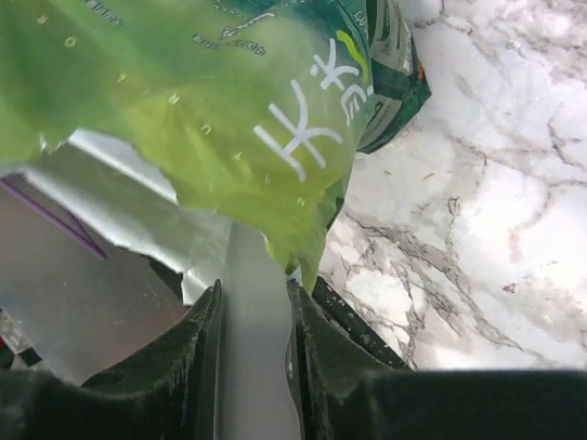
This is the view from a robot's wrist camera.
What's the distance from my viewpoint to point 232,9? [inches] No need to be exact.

approximately 6 inches

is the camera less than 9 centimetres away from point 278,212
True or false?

false

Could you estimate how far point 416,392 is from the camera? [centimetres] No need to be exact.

approximately 3 centimetres

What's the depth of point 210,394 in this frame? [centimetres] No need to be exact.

approximately 10 centimetres

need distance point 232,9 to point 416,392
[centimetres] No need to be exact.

approximately 16 centimetres

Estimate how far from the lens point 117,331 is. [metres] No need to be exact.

approximately 0.55 metres

